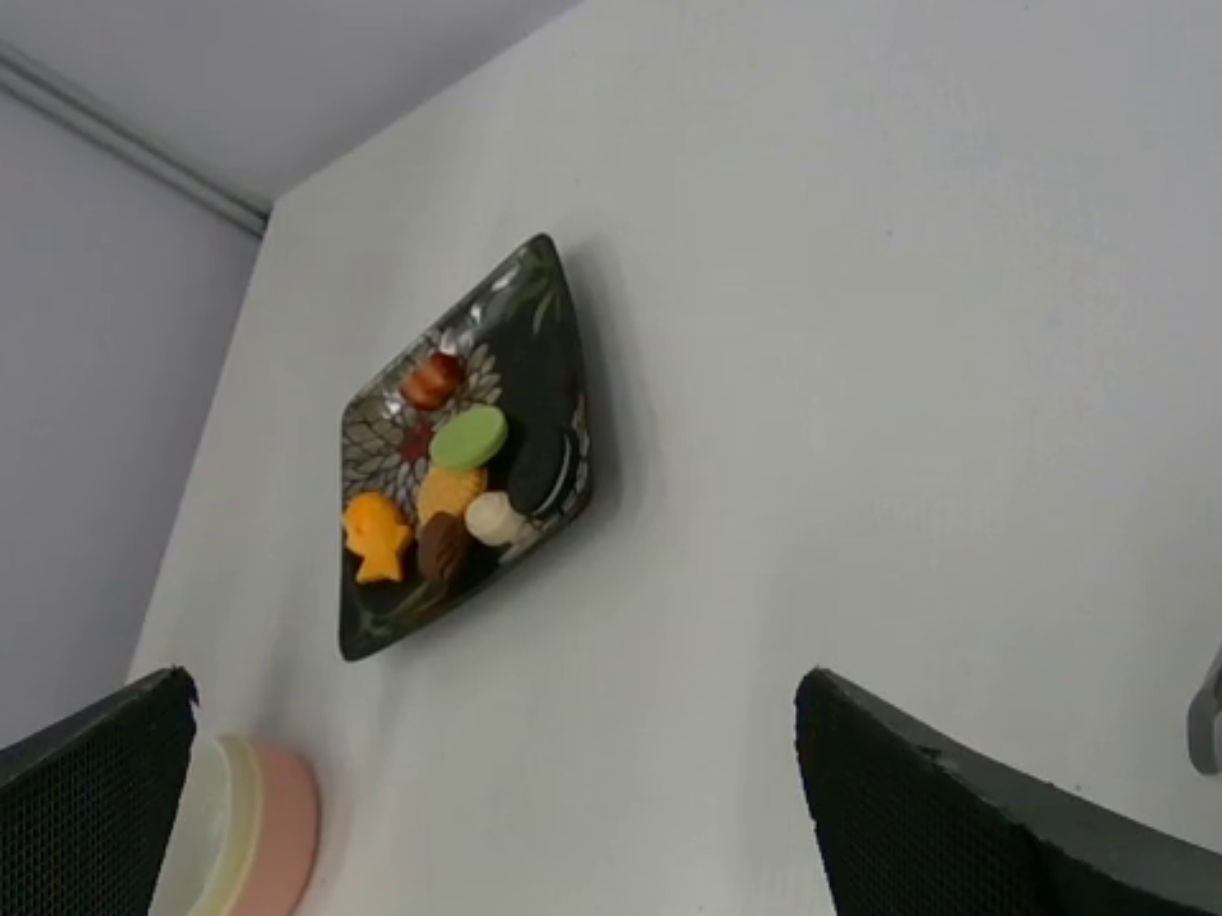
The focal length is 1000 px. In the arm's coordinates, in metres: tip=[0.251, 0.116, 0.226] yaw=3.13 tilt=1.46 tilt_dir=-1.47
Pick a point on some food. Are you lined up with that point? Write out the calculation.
Food: at (373, 524)
Where the gripper would land if lowered straight down: (1049, 893)
Gap right in the image ≈ -0.293 m
Gap up in the image ≈ 0.241 m
Image right, in the arm's axes = (cos(yaw), sin(yaw)) = (cos(3.13), sin(3.13)) = (-1.000, 0.012)
Image up, in the arm's axes = (-sin(yaw), cos(yaw)) = (-0.012, -1.000)
Move = gap right × image right + gap up × image up = -0.293 × (-1.000, 0.012) + 0.241 × (-0.012, -1.000) = (0.290, -0.245) m
Target = tip + move = (0.251, 0.116) + (0.290, -0.245) = (0.541, -0.129) m
Length of the move = √(0.290² + (-0.245)²) = 0.380 m
Lined up (within 0.02 m)? 0.380 ≥ 0.02, so no
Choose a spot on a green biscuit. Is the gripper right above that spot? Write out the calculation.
Green biscuit: at (475, 435)
Where the gripper would land if lowered straight down: (1049, 893)
Gap right in the image ≈ -0.212 m
Gap up in the image ≈ 0.262 m
Image right, in the arm's axes = (cos(yaw), sin(yaw)) = (cos(3.13), sin(3.13)) = (-1.000, 0.012)
Image up, in the arm's axes = (-sin(yaw), cos(yaw)) = (-0.012, -1.000)
Move = gap right × image right + gap up × image up = -0.212 × (-1.000, 0.012) + 0.262 × (-0.012, -1.000) = (0.209, -0.265) m
Target = tip + move = (0.251, 0.116) + (0.209, -0.265) = (0.460, -0.149) m
Length of the move = √(0.209² + (-0.265)²) = 0.337 m
Lined up (within 0.02 m)? 0.337 ≥ 0.02, so no
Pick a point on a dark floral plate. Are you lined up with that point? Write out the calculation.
Dark floral plate: at (508, 332)
Where the gripper would land if lowered straight down: (1049, 893)
Gap right in the image ≈ -0.197 m
Gap up in the image ≈ 0.329 m
Image right, in the arm's axes = (cos(yaw), sin(yaw)) = (cos(3.13), sin(3.13)) = (-1.000, 0.012)
Image up, in the arm's axes = (-sin(yaw), cos(yaw)) = (-0.012, -1.000)
Move = gap right × image right + gap up × image up = -0.197 × (-1.000, 0.012) + 0.329 × (-0.012, -1.000) = (0.193, -0.331) m
Target = tip + move = (0.251, 0.116) + (0.193, -0.331) = (0.444, -0.215) m
Length of the move = √(0.193² + (-0.331)²) = 0.383 m
Lined up (within 0.02 m)? 0.383 ≥ 0.02, so no
